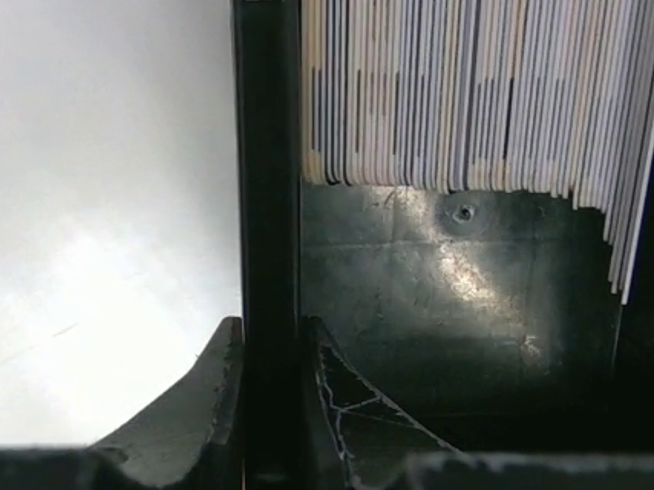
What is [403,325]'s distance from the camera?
0.648 ft

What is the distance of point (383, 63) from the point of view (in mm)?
171

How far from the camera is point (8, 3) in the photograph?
6.47 inches

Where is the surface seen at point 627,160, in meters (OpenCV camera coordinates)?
(0.083, -0.023, 0.189)

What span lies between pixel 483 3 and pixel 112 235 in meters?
0.116

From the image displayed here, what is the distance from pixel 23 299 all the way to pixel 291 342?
112 mm

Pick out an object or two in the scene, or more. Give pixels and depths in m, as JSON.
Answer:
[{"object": "credit cards", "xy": [477, 39], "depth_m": 0.172}, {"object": "black tray", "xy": [265, 114], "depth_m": 0.100}]

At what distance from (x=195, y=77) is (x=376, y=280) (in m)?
0.076

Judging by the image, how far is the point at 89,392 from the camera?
19.6 cm

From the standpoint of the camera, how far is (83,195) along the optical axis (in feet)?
0.589

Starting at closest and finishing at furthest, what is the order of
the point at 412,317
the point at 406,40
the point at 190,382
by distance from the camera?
the point at 190,382 → the point at 406,40 → the point at 412,317

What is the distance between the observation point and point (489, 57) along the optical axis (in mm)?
174

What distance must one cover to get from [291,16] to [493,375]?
14.2cm

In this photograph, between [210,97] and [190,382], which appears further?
[210,97]

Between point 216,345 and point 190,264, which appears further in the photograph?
point 190,264

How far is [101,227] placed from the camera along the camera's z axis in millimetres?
183

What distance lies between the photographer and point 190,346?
19.5 centimetres

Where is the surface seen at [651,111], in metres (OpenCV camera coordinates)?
(0.087, -0.036, 0.184)
